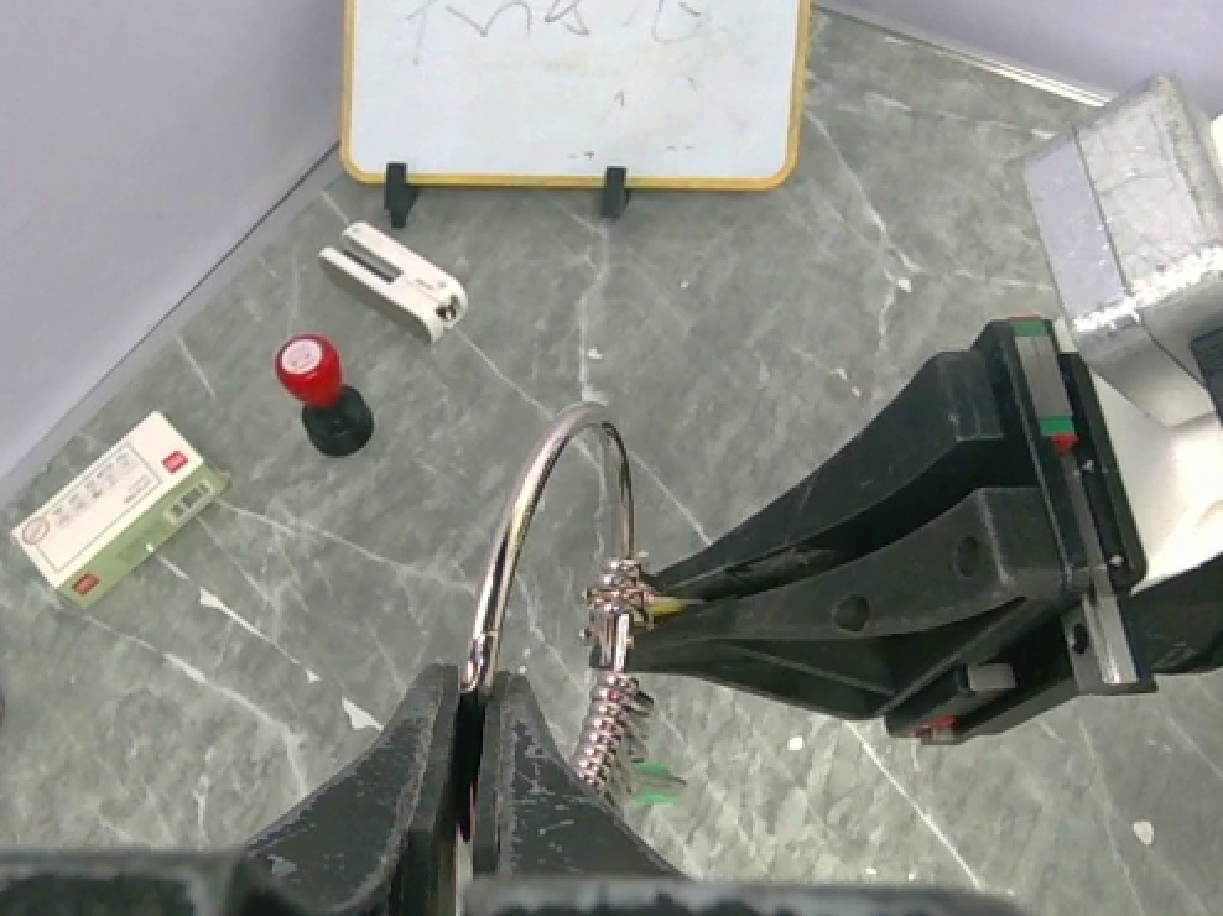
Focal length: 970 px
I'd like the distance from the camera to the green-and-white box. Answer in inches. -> about 21.8 in
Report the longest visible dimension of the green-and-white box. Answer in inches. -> about 4.3 in
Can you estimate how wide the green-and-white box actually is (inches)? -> about 2.4 in
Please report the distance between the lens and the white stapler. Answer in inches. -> about 24.9 in
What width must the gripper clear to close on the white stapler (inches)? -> about 1.7 in
